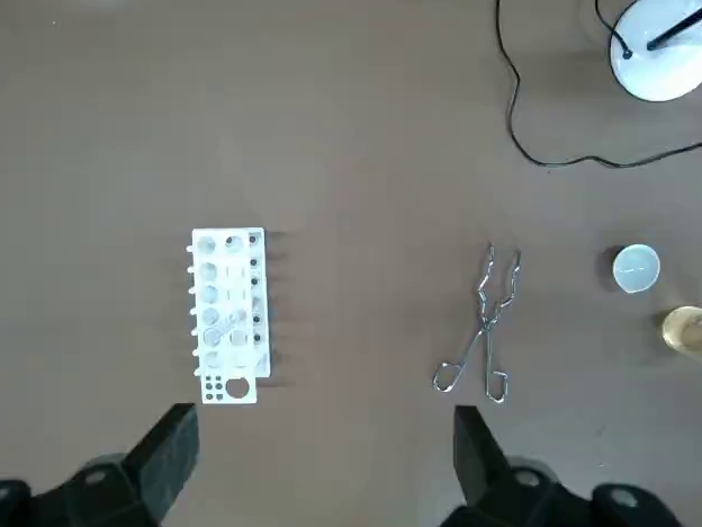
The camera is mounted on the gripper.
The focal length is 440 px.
How far off is the spot at 595,329 from whoever took this picture, in m?
0.636
Based on this photo, what's the distance between the spot at 507,485 and the white plastic tube rack at 227,314, in m?
0.492
what is distance between the spot at 449,107 and the spot at 344,139
Measure in m.
0.150
distance from camera to the white plastic tube rack at 227,314, in m?
0.547
Tell me which of the spot at 507,485 and the spot at 318,310 is more distant from the lens.
spot at 318,310
How far does the camera sit from the spot at 203,187, in m?
0.619
Give me the direct distance from the spot at 318,310 to the spot at 203,187. Measure in m.
0.240
How far is the spot at 595,329 from the spot at 144,134, in m?
0.706
